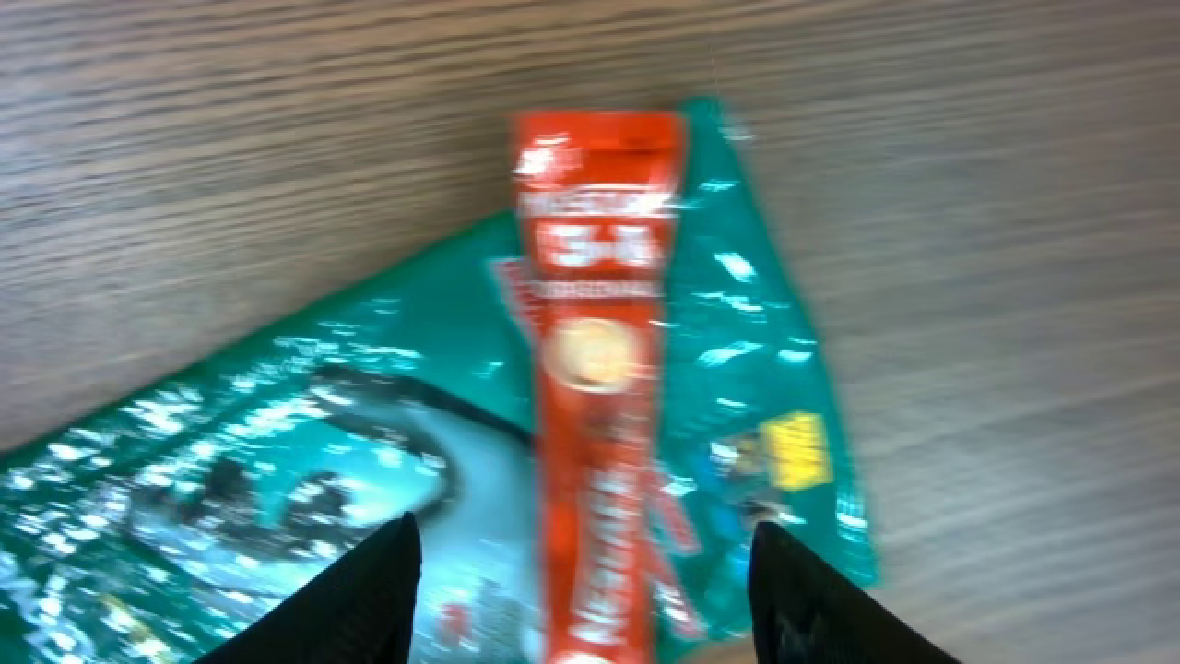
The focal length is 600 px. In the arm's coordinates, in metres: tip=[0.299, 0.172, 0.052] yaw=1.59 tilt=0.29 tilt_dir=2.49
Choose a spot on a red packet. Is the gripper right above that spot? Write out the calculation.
Red packet: pixel (600, 159)
Going straight down, the gripper lands at: (550, 446)
Error right in the picture ≈ 0.011 m
Error up in the picture ≈ 0.063 m
Picture right, in the arm's axes = (cos(yaw), sin(yaw)) = (cos(1.59), sin(1.59)) = (-0.019, 1.000)
Picture up, in the arm's axes = (-sin(yaw), cos(yaw)) = (-1.000, -0.019)
Move = error right * picture right + error up * picture up = 0.011 * (-0.019, 1.000) + 0.063 * (-1.000, -0.019) = (-0.063, 0.010) m
Target = tip + move = (0.299, 0.172) + (-0.063, 0.010) = (0.236, 0.182) m
Length of the move = sqrt((-0.063)^2 + 0.010^2) = 0.064 m
Lined up (within 0.02 m)? 0.064 >= 0.02, so no
